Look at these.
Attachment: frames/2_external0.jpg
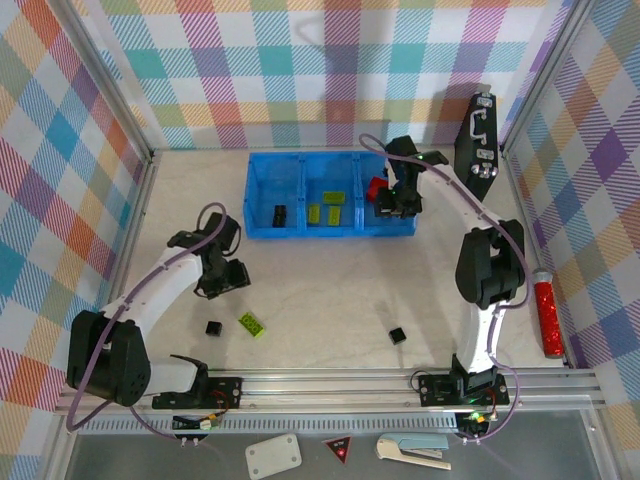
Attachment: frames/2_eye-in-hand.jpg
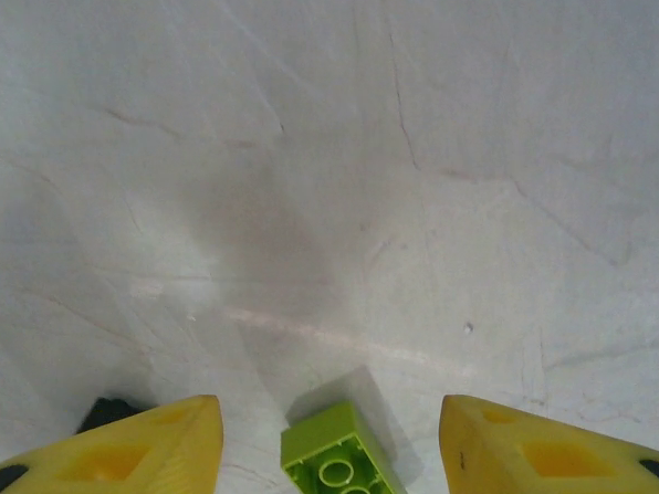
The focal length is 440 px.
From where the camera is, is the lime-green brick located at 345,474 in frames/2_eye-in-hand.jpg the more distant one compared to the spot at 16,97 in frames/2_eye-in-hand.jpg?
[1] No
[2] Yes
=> 2
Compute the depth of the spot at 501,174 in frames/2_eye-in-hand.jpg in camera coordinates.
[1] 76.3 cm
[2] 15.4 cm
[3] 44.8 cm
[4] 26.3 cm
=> 2
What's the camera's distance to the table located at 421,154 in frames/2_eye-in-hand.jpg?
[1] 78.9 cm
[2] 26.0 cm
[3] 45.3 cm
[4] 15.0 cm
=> 4
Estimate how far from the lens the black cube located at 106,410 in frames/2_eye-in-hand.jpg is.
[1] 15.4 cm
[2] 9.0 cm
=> 1
